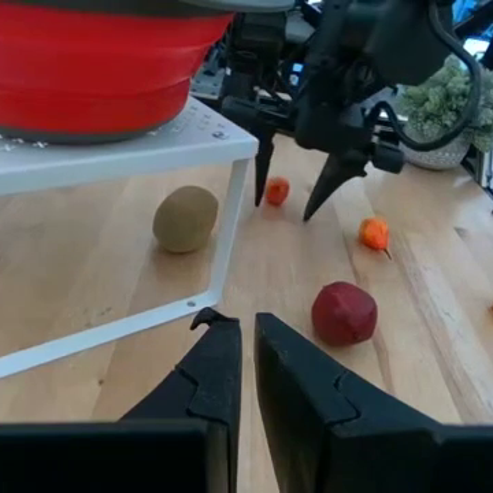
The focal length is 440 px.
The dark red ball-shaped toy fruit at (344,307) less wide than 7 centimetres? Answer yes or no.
Yes

